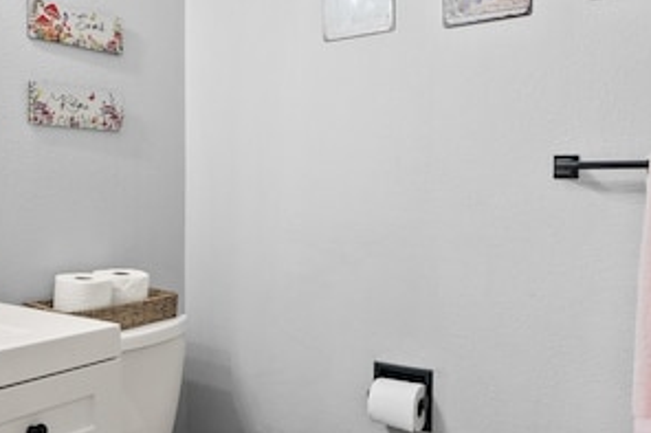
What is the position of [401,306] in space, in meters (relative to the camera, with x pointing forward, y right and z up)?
(1.85, 0.19, -0.23)

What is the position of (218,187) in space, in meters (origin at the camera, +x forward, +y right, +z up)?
(2.14, -0.34, 0.09)

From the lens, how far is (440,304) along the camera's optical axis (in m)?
1.80

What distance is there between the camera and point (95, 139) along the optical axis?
1.87m

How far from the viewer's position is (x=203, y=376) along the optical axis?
2207mm

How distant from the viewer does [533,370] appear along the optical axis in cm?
169

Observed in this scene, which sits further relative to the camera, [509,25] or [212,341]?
[212,341]

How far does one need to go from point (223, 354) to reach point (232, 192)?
51cm

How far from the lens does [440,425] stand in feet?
5.95

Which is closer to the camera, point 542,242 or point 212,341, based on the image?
point 542,242

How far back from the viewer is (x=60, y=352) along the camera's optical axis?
119 centimetres

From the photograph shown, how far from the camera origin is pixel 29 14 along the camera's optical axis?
65.3 inches

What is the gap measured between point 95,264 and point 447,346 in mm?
964

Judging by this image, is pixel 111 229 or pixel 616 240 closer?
pixel 616 240

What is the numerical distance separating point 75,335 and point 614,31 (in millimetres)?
1293

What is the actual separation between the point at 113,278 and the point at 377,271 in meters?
0.69

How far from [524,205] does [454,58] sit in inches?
15.8

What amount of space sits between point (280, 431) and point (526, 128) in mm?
1104

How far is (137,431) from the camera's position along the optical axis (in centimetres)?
166

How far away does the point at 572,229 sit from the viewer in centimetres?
164

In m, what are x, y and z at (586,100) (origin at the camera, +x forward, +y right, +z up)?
(1.62, 0.57, 0.26)
